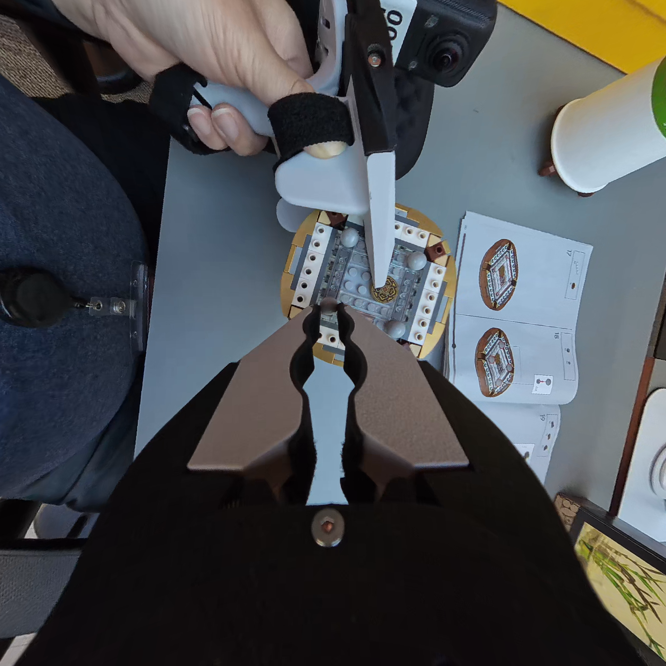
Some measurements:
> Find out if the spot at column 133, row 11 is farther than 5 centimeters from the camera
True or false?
true
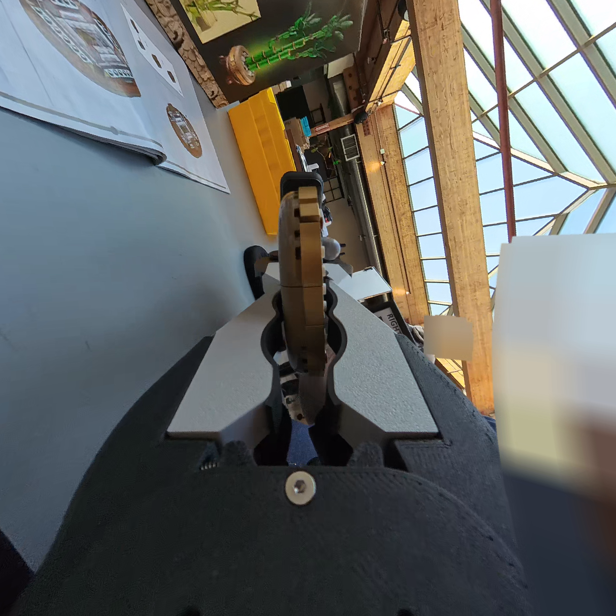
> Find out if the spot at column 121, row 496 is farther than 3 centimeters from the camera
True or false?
true
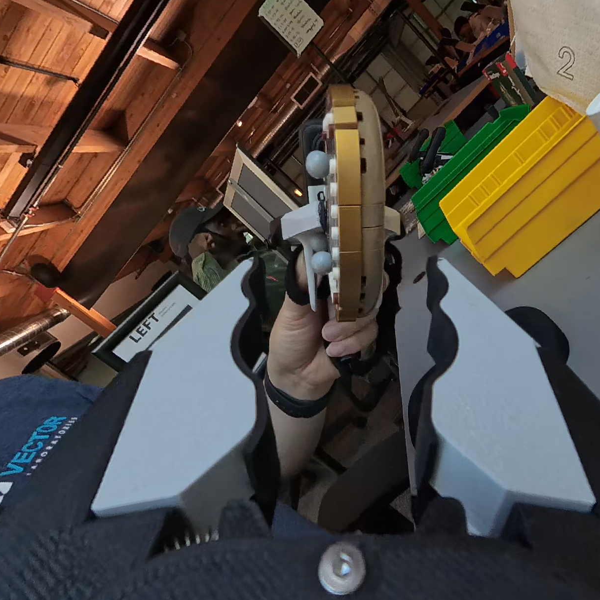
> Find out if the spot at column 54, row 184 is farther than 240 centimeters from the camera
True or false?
true
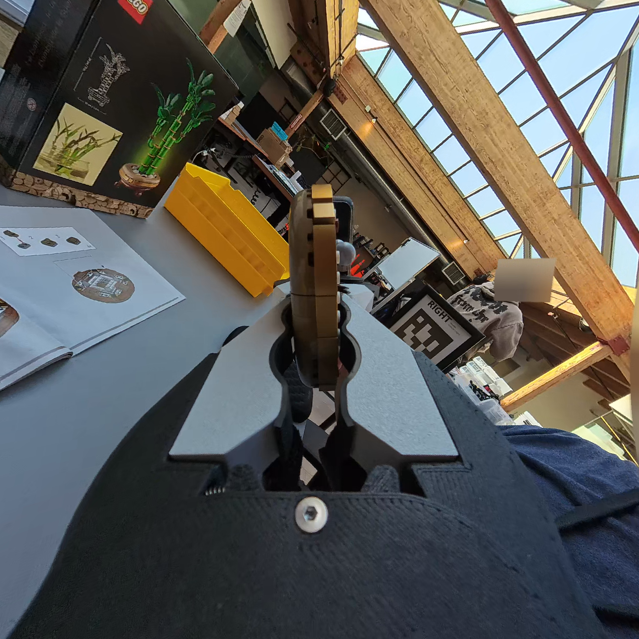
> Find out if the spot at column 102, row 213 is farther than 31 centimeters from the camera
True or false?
true
